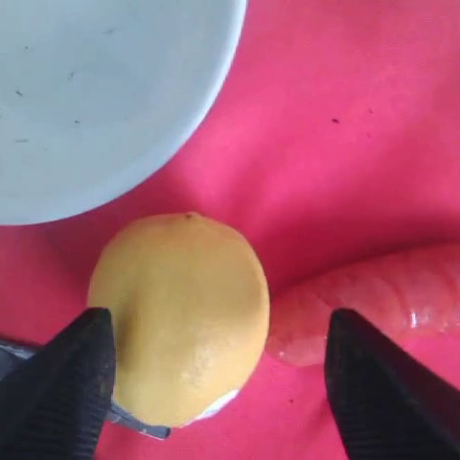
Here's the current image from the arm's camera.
[request] Please determine the vector pointing from the gripper's fingertips to the carrot, with components in mm along the camera axes (x forward, y left, z up).
[reply] 28, -56, 7
[request] How far and in which direction is the lemon from the gripper's fingertips? Give it as x, y, z in mm using camera axes x forward, y left, z up.
[reply] 4, 12, 6
